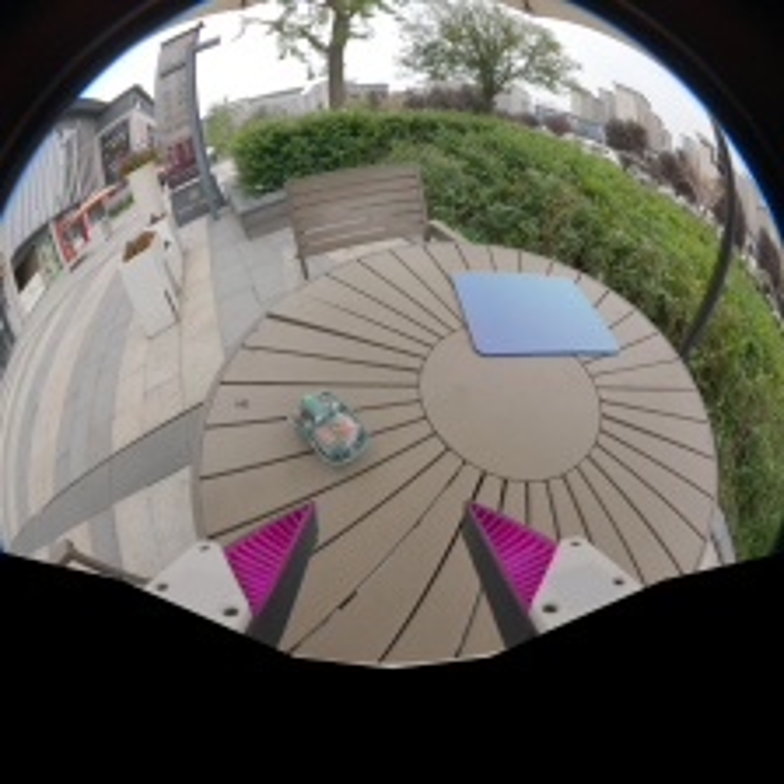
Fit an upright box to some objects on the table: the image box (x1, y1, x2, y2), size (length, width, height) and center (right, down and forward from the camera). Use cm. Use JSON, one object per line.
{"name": "green transparent plastic container", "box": [287, 392, 368, 466], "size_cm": [8.4, 5.6, 3.0], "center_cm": [-6.6, 3.8, 31.5]}

